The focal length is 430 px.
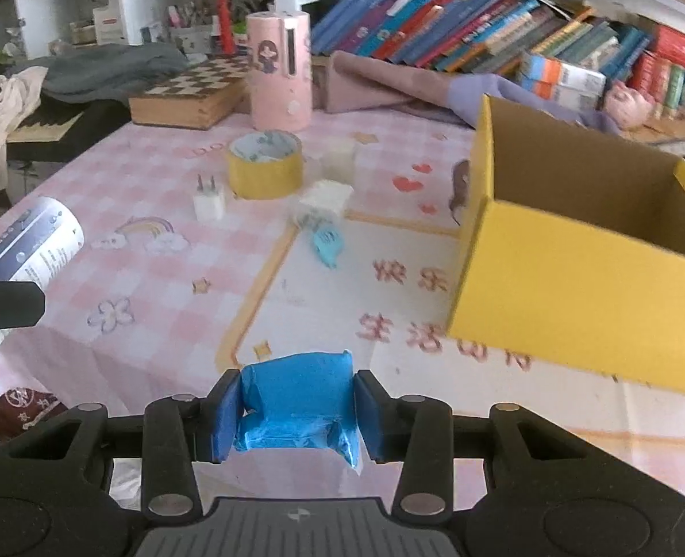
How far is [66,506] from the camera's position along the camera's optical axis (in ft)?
0.151

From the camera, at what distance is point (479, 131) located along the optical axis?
0.371m

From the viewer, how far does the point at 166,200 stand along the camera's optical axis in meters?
0.436

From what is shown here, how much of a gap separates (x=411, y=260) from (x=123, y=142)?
0.457 metres

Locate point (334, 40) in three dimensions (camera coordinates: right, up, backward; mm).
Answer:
(-6, 453, -732)

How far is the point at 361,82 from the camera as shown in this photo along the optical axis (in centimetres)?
63.5

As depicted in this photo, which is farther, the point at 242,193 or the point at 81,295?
the point at 242,193

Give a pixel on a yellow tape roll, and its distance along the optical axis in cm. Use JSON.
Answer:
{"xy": [265, 166], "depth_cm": 41.8}

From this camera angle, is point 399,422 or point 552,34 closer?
point 399,422

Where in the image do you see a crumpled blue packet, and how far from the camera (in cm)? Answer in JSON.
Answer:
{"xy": [296, 401], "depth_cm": 13.3}

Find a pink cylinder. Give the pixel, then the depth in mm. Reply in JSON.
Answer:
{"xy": [280, 68], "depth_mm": 502}

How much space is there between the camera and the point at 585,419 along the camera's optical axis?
0.263m

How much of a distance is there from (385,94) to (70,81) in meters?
0.583

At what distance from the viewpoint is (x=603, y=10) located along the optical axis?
581mm

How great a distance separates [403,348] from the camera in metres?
0.306

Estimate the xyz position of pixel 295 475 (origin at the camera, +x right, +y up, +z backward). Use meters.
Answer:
(-0.031, -0.141, -0.283)

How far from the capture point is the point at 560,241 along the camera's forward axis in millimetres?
231

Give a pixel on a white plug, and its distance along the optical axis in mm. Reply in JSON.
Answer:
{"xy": [210, 203], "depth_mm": 398}

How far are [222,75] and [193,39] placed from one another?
33.2cm

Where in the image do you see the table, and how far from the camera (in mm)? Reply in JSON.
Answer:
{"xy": [416, 374], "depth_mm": 289}

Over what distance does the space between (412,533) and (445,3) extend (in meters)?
0.805

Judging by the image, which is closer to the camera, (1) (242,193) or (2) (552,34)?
(1) (242,193)

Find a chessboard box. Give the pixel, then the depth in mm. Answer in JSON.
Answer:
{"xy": [190, 94], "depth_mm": 565}
